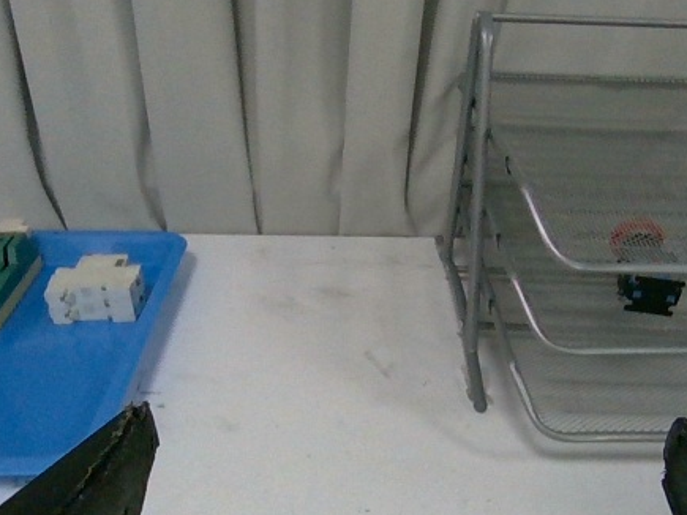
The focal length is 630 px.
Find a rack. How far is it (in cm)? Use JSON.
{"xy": [681, 293], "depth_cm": 62.3}
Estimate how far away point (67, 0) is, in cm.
57.6
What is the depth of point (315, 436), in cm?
46.2
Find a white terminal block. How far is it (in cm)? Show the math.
Location: (98, 289)
Edges: (46, 289), (144, 287)
Apparent span = sqrt((144 - 46)**2 + (289 - 287)**2) = 98 px
True span ~ 8.3 cm
Depth = focal length * true span / apparent span = 630 * 8.3 / 98 = 53.4 cm
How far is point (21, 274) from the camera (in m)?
0.60
